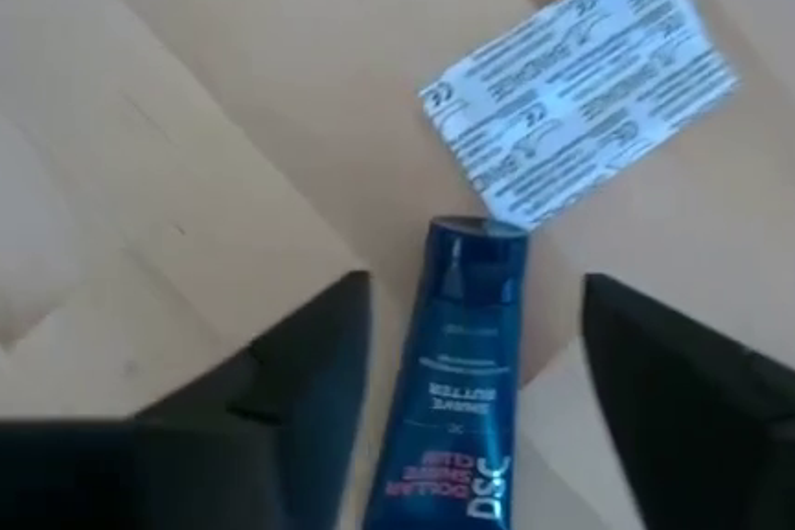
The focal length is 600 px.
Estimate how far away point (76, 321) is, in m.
0.176
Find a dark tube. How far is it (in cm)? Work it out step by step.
Pixel: (457, 367)
Opposite edges: (401, 372), (518, 380)
Size in pixels = sqrt((518 - 401)^2 + (380 - 372)^2) = 117 px
Actual size: about 3.1 cm
Depth = focal length * actual size / size in pixels = 600 * 3.1 / 117 = 15.9 cm
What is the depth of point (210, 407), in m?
0.060
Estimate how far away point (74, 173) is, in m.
0.176
